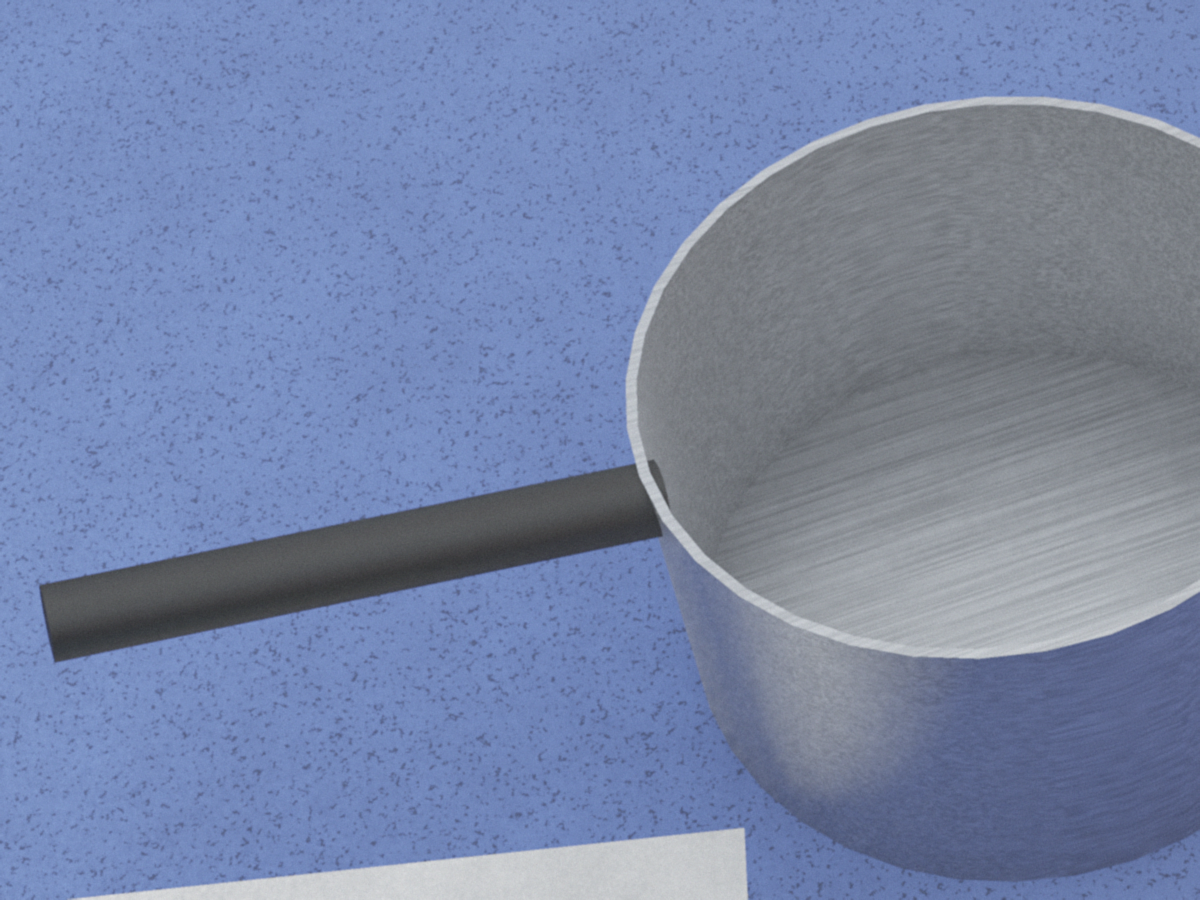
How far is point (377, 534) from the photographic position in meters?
1.058

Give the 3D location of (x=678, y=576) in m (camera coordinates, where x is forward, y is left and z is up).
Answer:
(1.084, -0.022, -0.035)

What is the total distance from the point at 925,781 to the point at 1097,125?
20.3 centimetres

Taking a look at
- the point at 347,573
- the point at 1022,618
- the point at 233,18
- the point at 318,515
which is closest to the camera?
the point at 347,573

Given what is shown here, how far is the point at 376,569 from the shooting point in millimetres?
1056

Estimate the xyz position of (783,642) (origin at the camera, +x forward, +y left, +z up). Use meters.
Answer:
(1.045, -0.049, -0.052)

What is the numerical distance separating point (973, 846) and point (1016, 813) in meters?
0.022

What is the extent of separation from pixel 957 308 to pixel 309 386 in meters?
0.215

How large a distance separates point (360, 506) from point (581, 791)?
13.6 centimetres

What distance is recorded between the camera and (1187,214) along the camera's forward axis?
113.9 centimetres

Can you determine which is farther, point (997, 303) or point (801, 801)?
point (997, 303)

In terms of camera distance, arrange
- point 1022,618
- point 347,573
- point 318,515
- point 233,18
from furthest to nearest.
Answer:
point 233,18 > point 318,515 > point 1022,618 > point 347,573

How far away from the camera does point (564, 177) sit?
1305mm

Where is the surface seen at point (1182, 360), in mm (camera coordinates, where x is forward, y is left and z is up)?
(1193, -178, 27)

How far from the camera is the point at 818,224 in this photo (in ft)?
3.801

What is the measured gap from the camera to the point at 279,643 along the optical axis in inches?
47.37

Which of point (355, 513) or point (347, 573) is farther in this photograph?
point (355, 513)

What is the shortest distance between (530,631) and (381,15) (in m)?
0.279

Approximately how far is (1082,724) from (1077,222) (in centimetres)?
18.8

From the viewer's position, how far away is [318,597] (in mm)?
1055

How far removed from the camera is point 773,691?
1.074m

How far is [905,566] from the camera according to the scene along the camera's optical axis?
46.32 inches
